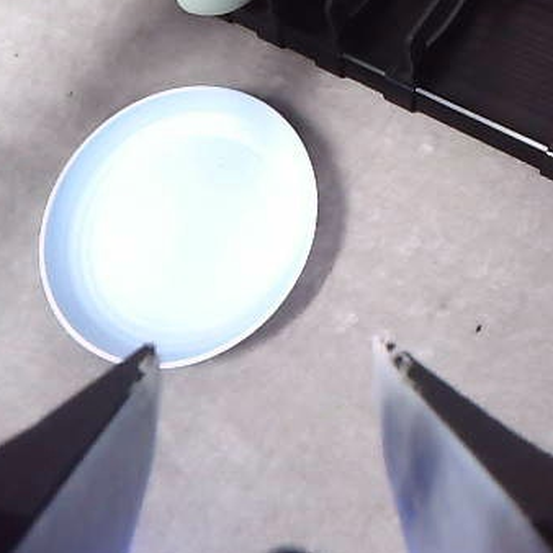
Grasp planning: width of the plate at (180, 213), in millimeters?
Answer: 199 mm
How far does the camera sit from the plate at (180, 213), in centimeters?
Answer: Depth: 51.6 cm.
